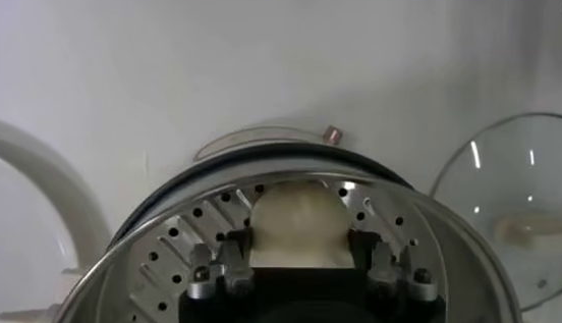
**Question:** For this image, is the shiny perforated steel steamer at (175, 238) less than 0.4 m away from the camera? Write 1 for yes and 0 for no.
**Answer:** 1

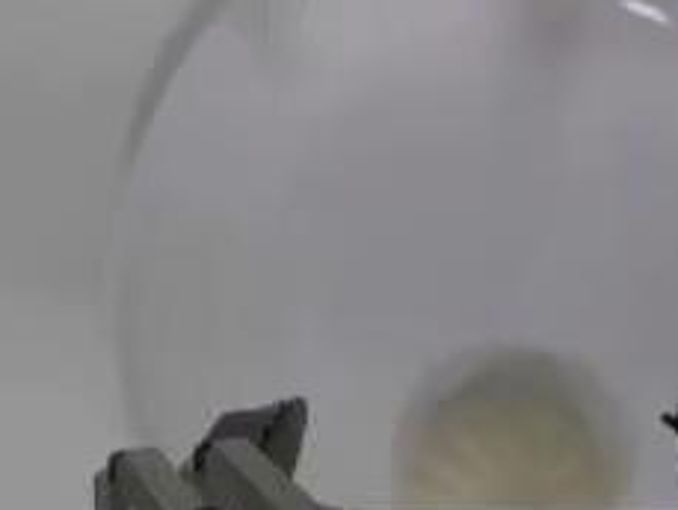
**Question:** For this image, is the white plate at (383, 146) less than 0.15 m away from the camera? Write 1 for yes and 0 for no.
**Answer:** 0

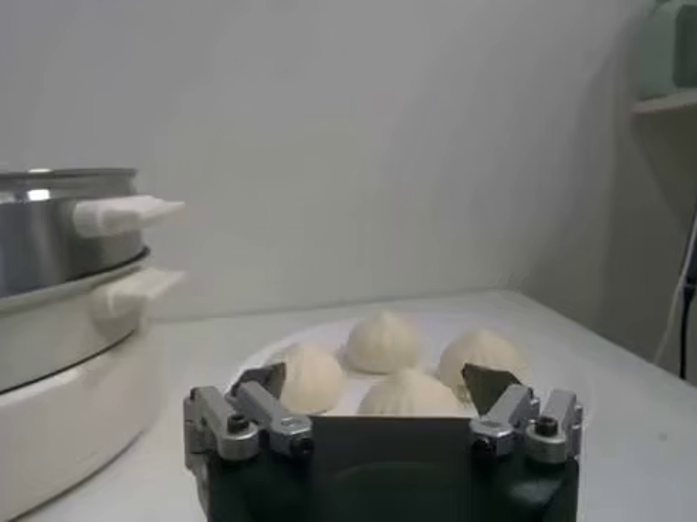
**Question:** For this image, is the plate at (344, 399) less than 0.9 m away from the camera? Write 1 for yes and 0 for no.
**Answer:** 1

